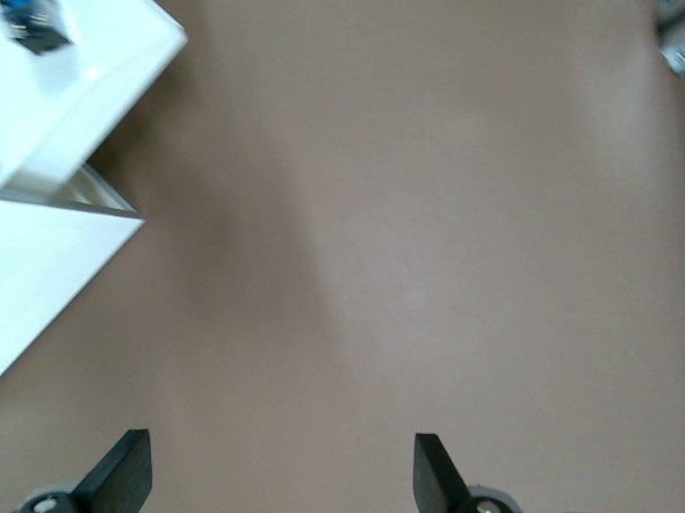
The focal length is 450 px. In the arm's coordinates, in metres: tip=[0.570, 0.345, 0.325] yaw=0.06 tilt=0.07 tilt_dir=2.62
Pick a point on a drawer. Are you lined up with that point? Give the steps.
Drawer: at (83, 81)
Where the gripper would land: (321, 311)
Offset right in the image ≈ -0.170 m
Offset up in the image ≈ 0.196 m
Image right, in the arm's axes = (cos(yaw), sin(yaw)) = (cos(0.06), sin(0.06)) = (0.998, 0.060)
Image up, in the arm's axes = (-sin(yaw), cos(yaw)) = (-0.060, 0.998)
Move = offset right * image right + offset up * image up = -0.170 * (0.998, 0.060) + 0.196 * (-0.060, 0.998) = (-0.181, 0.185) m
Goal = tip + move = (0.570, 0.345) + (-0.181, 0.185) = (0.389, 0.530) m
Distance to move = sqrt((-0.181)^2 + 0.185^2) = 0.259 m
Lined up (within 0.02 m)? 0.259 >= 0.02, so no
